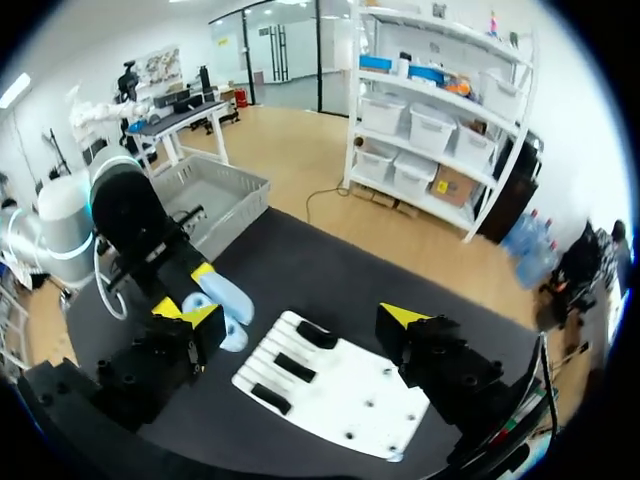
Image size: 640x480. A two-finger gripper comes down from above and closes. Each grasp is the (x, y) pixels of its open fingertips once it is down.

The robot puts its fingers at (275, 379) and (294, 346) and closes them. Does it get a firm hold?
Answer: Yes

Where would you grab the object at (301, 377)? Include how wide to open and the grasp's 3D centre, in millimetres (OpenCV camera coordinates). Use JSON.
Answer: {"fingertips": [[287, 379], [302, 358]], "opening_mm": 41, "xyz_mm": [-18, 201, 267]}

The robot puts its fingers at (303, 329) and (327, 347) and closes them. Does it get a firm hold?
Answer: No

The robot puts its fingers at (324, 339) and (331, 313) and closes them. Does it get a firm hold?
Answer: No

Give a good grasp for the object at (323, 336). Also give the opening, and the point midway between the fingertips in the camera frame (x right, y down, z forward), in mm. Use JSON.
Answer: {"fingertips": [[307, 351], [323, 326]], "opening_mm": 48, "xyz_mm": [13, 164, 302]}

